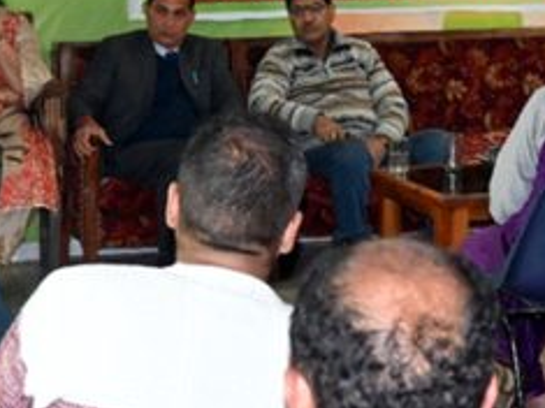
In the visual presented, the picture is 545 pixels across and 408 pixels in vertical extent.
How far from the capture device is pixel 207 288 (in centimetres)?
272

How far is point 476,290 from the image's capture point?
72.3 inches

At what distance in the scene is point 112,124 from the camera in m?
7.52

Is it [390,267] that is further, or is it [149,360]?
[149,360]

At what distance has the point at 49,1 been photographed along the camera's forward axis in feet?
26.3

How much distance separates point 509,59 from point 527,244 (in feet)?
10.7

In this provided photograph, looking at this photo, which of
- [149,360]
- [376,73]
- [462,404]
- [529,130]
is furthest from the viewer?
[376,73]

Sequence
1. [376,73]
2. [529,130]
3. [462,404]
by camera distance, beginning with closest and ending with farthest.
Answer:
[462,404]
[529,130]
[376,73]

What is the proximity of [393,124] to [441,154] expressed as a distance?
21 centimetres

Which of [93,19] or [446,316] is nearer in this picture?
[446,316]

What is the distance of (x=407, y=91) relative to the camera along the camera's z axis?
8.14 meters

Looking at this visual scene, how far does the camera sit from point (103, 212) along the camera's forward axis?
7893 millimetres

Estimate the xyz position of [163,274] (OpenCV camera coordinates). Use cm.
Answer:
(-14, 9, 274)

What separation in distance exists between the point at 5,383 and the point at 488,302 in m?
1.04

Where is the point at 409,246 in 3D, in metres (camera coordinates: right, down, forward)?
(0.12, 0.04, 1.88)

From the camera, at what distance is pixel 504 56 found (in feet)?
27.2

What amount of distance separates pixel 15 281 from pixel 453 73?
189 cm

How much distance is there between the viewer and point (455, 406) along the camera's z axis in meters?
1.79

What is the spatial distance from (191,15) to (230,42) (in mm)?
387

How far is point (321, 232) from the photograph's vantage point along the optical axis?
8154 mm

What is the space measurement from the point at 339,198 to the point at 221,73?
0.68 m

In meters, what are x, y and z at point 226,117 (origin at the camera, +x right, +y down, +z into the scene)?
(-0.07, -0.13, 3.23)

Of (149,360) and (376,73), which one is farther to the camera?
(376,73)
